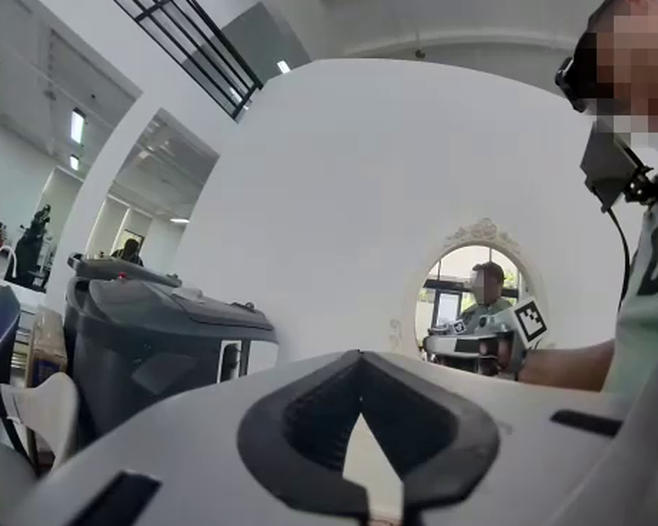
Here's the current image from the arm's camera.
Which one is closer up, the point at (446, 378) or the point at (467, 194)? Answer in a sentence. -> The nearer to the camera, of the point at (446, 378) and the point at (467, 194), is the point at (446, 378).
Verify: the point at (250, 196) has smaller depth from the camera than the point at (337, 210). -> No
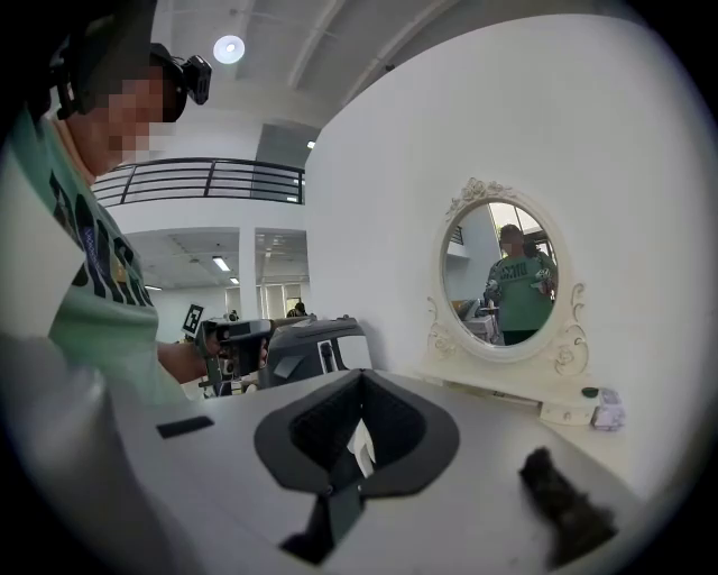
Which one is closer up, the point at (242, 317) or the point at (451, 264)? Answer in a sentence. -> The nearer to the camera, of the point at (242, 317) and the point at (451, 264), is the point at (451, 264).
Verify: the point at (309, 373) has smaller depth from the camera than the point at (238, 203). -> Yes
